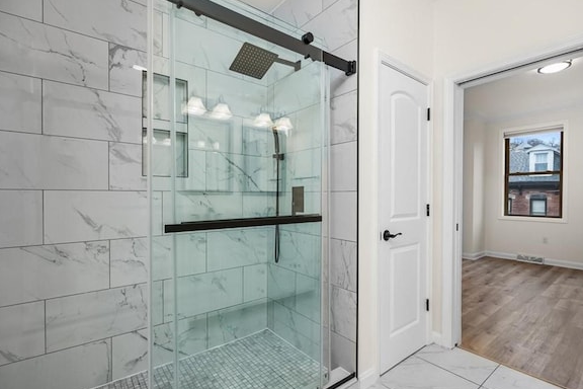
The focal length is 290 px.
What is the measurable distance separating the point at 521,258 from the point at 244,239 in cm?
580

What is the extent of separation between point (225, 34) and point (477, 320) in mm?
3226

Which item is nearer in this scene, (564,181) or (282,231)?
(282,231)

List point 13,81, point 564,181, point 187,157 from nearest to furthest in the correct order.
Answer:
point 187,157 < point 13,81 < point 564,181

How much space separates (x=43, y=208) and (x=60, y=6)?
3.92 feet

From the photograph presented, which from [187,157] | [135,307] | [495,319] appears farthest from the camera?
[495,319]

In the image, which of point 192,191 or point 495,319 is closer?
point 192,191

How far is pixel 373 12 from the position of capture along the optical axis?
6.22 ft

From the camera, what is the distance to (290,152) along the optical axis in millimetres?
1703

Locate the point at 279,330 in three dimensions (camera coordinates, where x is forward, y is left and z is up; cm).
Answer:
(175, 7, -83)

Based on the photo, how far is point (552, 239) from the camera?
487cm

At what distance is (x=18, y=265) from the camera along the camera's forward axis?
1642 mm

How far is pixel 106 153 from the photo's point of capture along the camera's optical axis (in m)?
1.90

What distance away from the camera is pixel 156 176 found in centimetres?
118

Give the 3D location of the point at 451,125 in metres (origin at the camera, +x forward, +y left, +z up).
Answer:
(2.29, -1.30, 0.56)

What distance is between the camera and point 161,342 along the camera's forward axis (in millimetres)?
1186

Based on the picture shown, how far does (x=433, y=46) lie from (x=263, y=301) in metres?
2.43

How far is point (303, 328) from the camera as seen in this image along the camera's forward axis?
70.1 inches

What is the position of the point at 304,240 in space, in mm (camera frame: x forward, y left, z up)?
(1795, -81, -288)

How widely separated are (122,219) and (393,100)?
203 cm

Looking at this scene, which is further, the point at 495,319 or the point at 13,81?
the point at 495,319

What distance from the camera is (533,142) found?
518 centimetres

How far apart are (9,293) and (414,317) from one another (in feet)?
8.53
